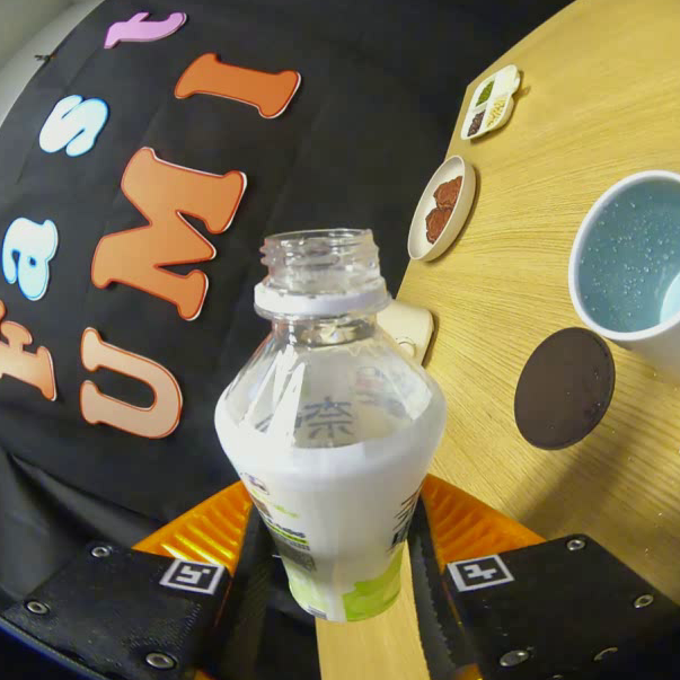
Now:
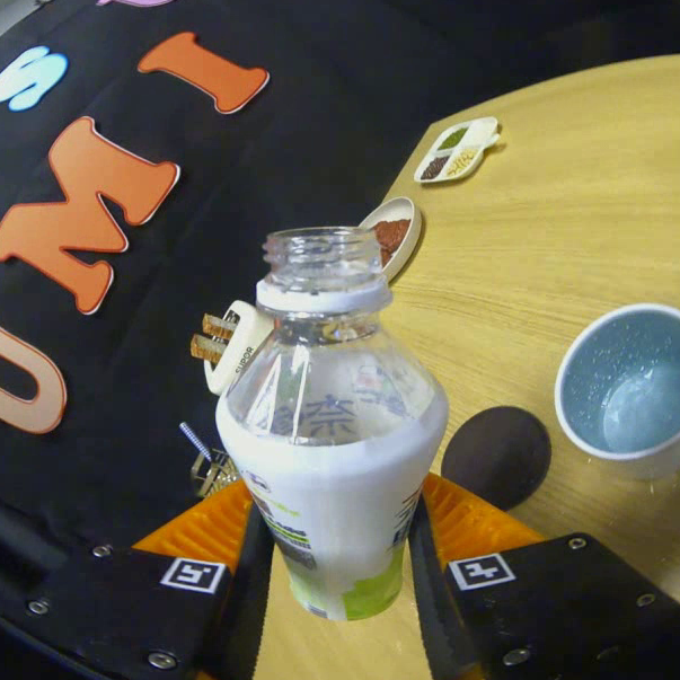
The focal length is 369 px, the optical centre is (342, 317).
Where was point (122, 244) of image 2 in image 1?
[210, 251]
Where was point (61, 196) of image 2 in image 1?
[143, 221]
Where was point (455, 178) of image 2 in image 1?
[494, 128]
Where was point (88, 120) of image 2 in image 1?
[147, 150]
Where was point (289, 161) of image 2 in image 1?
[345, 148]
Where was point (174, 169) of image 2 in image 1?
[240, 176]
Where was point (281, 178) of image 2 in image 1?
[342, 165]
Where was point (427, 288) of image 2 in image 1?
[489, 233]
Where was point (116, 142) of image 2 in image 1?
[180, 164]
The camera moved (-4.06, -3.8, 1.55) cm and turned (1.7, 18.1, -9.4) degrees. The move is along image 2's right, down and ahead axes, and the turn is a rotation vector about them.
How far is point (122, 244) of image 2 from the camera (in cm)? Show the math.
In image 1: (210, 251)
Lens distortion: too large to triangulate
Depth by eye ≈ 54.8 cm
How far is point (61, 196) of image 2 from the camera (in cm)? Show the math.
In image 1: (143, 221)
Lens distortion: too large to triangulate
Depth by eye ≈ 48.0 cm
